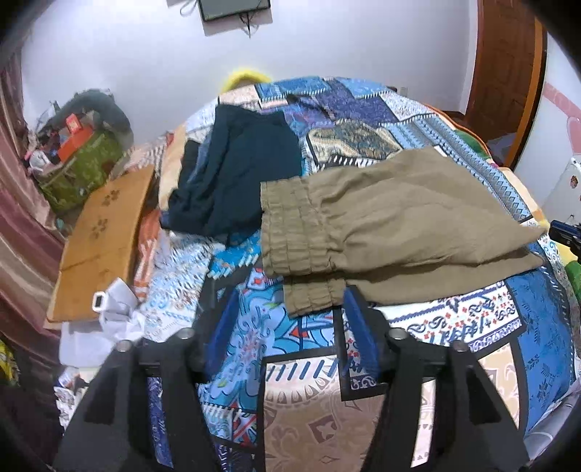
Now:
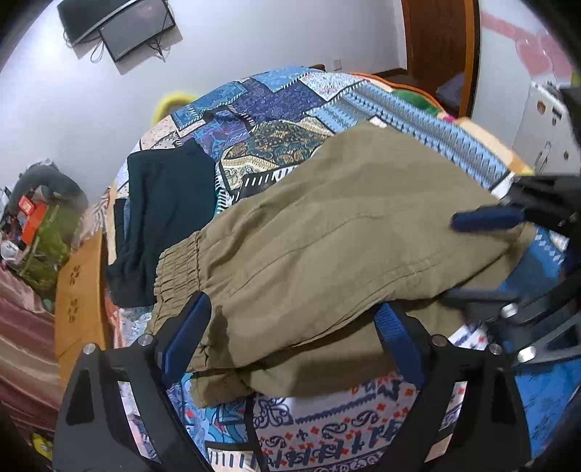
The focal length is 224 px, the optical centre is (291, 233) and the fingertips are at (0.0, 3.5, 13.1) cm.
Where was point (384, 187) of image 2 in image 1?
[448, 191]
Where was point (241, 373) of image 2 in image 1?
[349, 280]
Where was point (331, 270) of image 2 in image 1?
[426, 226]
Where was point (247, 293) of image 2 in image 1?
[372, 220]
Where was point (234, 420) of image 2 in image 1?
[321, 325]
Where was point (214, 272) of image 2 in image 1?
[324, 205]
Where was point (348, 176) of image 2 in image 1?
[422, 176]
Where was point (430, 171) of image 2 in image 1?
[479, 194]
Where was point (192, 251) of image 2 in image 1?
[298, 187]
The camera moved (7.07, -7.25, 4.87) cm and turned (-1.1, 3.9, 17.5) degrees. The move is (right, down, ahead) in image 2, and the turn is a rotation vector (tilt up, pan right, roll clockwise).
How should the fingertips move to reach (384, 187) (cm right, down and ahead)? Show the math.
Match in image 1: (448, 191)
Lens distortion: too large to triangulate
Depth by eye ≈ 19.7 cm
Right of the camera ≈ 8.9 cm
Down from the camera ≈ -4.4 cm
Offset = (right, down, depth) − fingertips = (8.9, -4.4, 19.7) − (0.0, 3.5, 13.1) = (8.9, -7.9, 6.6) cm
Between the fingers? no
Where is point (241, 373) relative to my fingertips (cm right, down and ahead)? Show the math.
Match in image 1: (349, 280)
Lens distortion: too large to triangulate
Depth by eye ≈ 12.1 cm
Right of the camera ≈ -3.2 cm
Down from the camera ≈ 9.0 cm
Offset = (right, down, depth) − fingertips = (-3.2, 9.0, 12.1) − (0.0, 3.5, 13.1) = (-3.2, 5.5, -1.0) cm
Between the fingers? no
